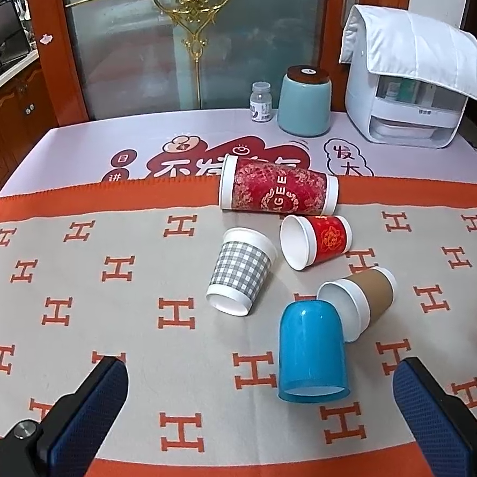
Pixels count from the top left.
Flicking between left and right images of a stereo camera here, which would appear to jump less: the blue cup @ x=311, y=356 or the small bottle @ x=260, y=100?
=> the small bottle
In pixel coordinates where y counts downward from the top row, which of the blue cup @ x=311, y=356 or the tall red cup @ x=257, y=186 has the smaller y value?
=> the tall red cup
